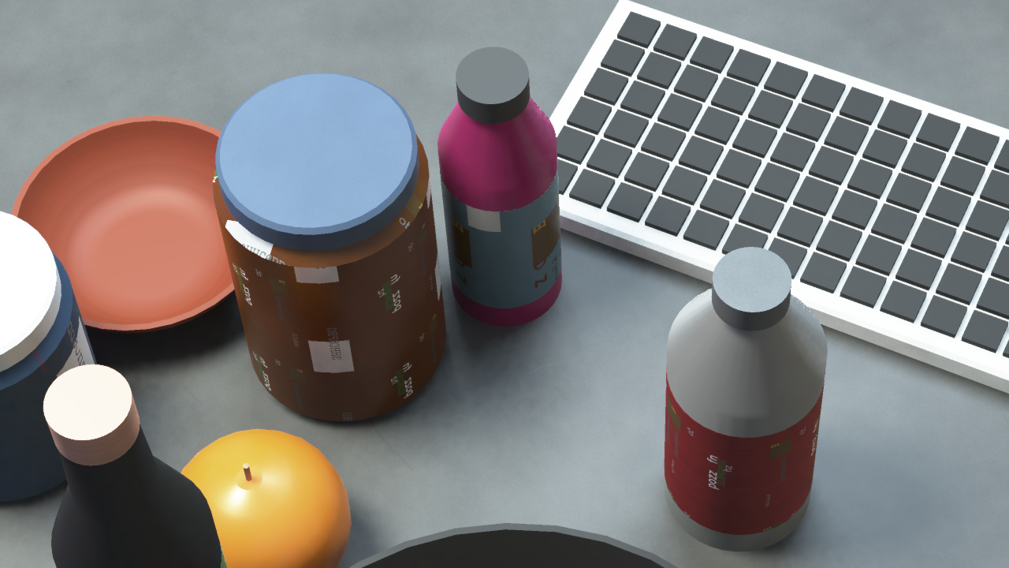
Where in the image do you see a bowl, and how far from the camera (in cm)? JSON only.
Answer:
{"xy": [133, 222], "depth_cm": 117.8}

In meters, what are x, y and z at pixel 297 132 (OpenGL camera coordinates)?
(-0.084, 0.062, -1.025)

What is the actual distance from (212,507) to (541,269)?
191 mm

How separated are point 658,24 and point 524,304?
6.75 inches

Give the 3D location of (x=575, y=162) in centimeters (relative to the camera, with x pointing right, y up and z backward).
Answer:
(3.3, 5.6, -117.4)

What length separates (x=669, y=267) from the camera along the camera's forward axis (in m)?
1.153

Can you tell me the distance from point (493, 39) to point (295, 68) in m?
0.098

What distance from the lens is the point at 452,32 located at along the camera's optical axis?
123.9 cm

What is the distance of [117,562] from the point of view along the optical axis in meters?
0.903

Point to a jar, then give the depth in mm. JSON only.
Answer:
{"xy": [331, 245], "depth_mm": 1006}

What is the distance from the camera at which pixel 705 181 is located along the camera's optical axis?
1.163 meters

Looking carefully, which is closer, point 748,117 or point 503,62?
point 503,62

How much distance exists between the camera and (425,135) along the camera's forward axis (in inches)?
47.42

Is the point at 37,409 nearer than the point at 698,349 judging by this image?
No

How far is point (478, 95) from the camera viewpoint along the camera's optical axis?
1.027 metres

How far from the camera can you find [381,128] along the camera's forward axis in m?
1.024

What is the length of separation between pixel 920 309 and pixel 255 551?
31.8 cm

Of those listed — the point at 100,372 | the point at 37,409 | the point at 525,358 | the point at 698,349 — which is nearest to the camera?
the point at 100,372

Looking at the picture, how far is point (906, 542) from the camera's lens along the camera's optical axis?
107.2cm
